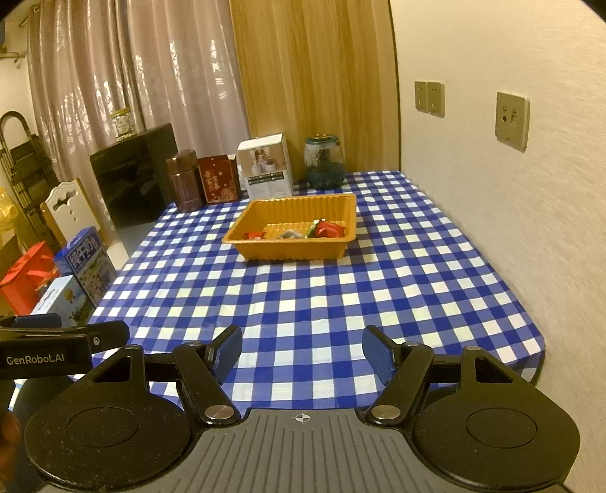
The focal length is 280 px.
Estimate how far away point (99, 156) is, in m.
0.89
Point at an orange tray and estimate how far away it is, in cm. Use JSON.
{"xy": [272, 216], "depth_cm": 72.0}
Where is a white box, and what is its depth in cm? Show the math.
Location: (264, 160)
Edges: (241, 173), (290, 163)
Span in the image = sqrt((290 - 241)**2 + (173 - 163)**2) = 50 px
Actual span ~ 14.7 cm
Depth = focal length * actual span / span in the image = 280 * 14.7 / 50 = 82.3 cm
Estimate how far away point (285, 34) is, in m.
0.66
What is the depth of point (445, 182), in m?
0.63
